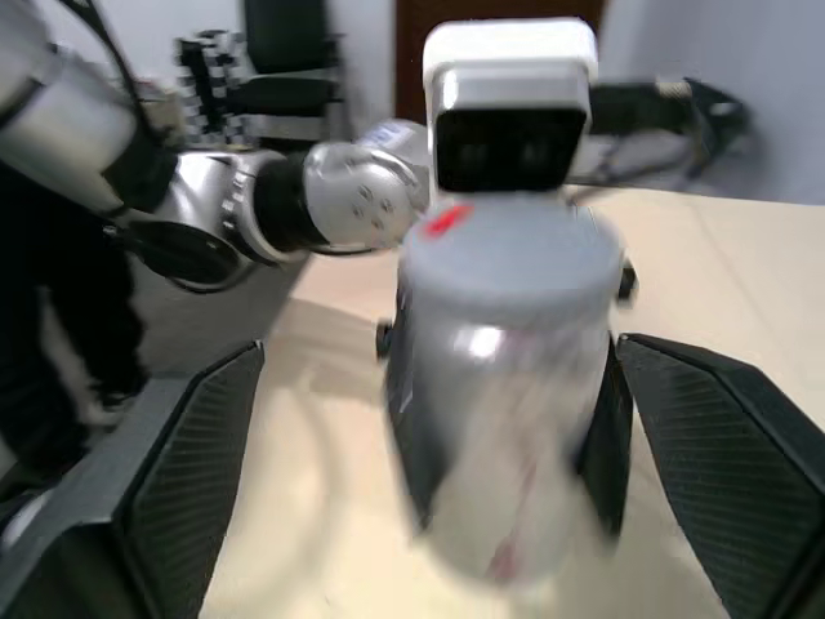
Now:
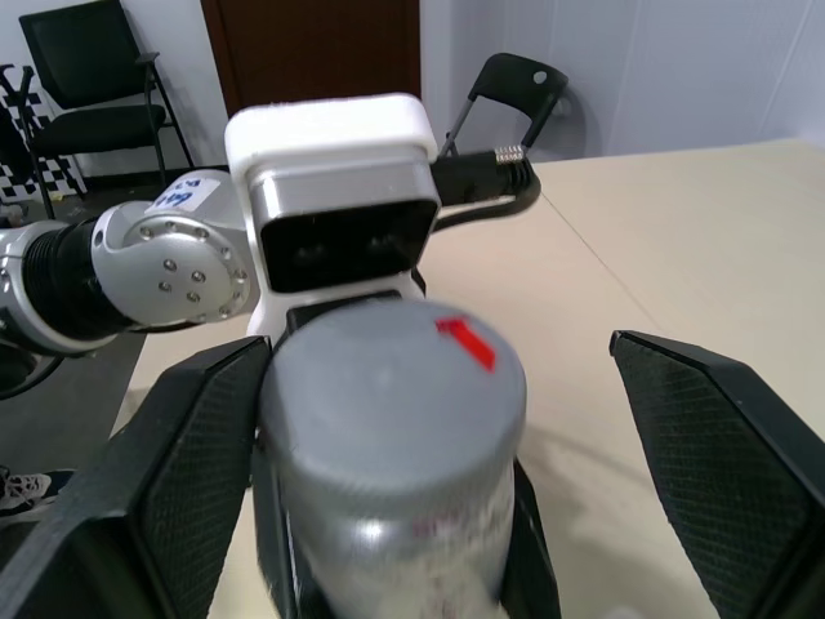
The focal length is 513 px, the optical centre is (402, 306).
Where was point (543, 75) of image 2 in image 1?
[725, 106]
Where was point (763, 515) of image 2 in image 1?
on the gripper
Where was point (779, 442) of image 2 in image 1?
on the gripper
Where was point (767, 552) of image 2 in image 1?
on the gripper
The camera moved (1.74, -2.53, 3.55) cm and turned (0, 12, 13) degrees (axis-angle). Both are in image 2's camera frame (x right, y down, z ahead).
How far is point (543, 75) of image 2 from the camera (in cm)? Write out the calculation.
In image 1: (725, 106)
Lens distortion: small
Without the rotation = (725, 106) rotated by (0, -12, -13) degrees = (545, 74)
Disparity in x = 545 − 543 = 2 px, too small to triangulate
Depth ≈ 114.0 cm
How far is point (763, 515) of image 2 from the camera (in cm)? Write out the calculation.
In image 1: it moves with the camera, so can't triangulate
Depth ≈ 6.2 cm
